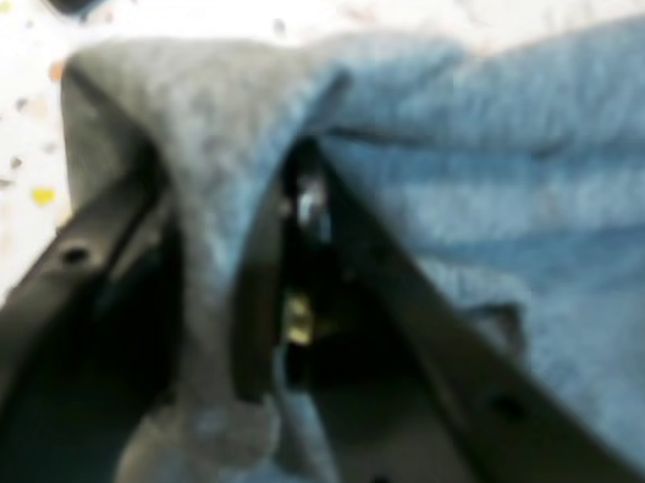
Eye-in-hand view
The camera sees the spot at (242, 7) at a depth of 12.8 inches.
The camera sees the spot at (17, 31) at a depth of 12.6 inches.
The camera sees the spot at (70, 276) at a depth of 3.1 inches.
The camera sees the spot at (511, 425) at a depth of 2.6 inches.
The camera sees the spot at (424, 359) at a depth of 2.8 inches.
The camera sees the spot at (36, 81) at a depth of 12.4 inches.
